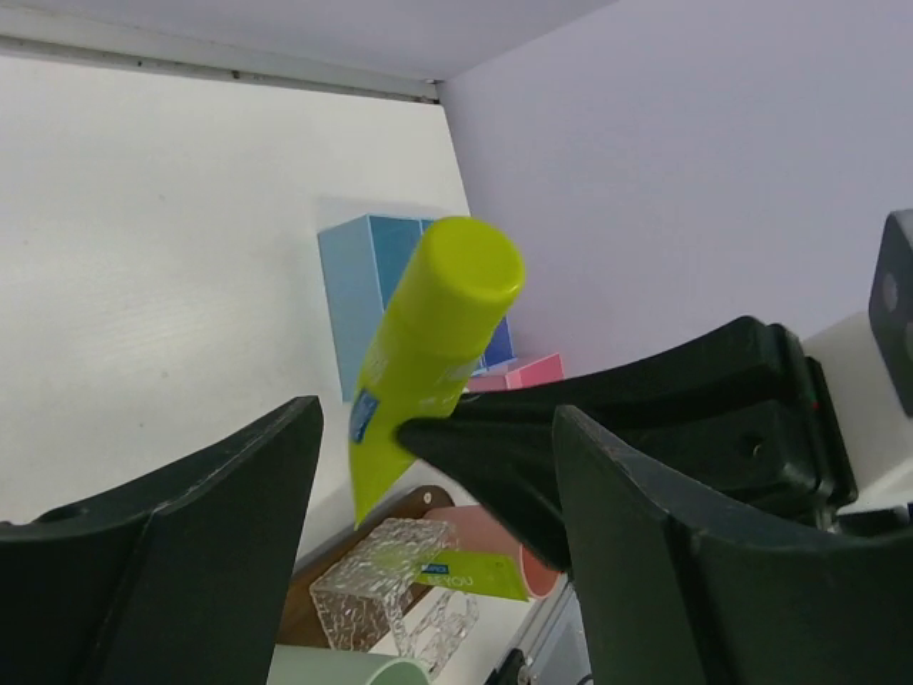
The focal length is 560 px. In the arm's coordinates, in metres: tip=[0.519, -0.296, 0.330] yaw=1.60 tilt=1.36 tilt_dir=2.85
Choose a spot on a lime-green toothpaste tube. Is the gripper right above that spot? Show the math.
Lime-green toothpaste tube: at (461, 284)
Spot straight below the gripper: (2, 464)
Offset right in the picture ≈ -0.013 m (as if seen from straight overhead; perspective puts the point's pixel right of the landing spot)
Offset up in the picture ≈ 0.028 m
Picture right, in the arm's axes = (cos(yaw), sin(yaw)) = (cos(1.60), sin(1.60)) = (-0.029, 1.000)
Picture up, in the arm's axes = (-sin(yaw), cos(yaw)) = (-1.000, -0.029)
Move = offset right * picture right + offset up * picture up = -0.013 * (-0.029, 1.000) + 0.028 * (-1.000, -0.029) = (-0.028, -0.014) m
New position = tip + move = (0.519, -0.296) + (-0.028, -0.014) = (0.491, -0.310) m
Length of the move = sqrt((-0.028)^2 + (-0.014)^2) = 0.031 m
Lined up (within 0.02 m)? 0.031 >= 0.02, so no
